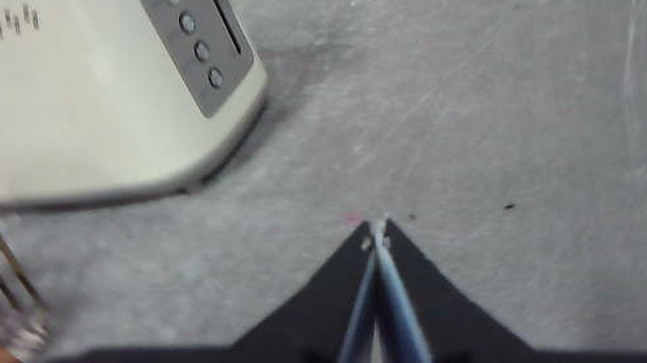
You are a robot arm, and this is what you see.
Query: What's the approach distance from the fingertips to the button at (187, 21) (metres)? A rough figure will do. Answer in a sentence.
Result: Depth-wise, along the approach, the button at (187, 21) lies in front of the fingers by 0.27 metres.
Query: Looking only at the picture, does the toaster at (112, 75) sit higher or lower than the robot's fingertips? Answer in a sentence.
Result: In the picture, the toaster at (112, 75) appears higher than the robot's fingertips.
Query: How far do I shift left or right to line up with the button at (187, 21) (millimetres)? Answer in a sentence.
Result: The TCP must translate sideways to align with the button at (187, 21), by 123 millimetres left.
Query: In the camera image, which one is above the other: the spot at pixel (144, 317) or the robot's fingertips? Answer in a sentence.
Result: In the camera image, the robot's fingertips are above the spot at pixel (144, 317).
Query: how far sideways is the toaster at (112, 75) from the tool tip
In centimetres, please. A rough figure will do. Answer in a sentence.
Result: Lining my fingers up with the toaster at (112, 75) takes a sideways move of 16 centimetres left.
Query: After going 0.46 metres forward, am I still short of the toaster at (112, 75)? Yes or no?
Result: no
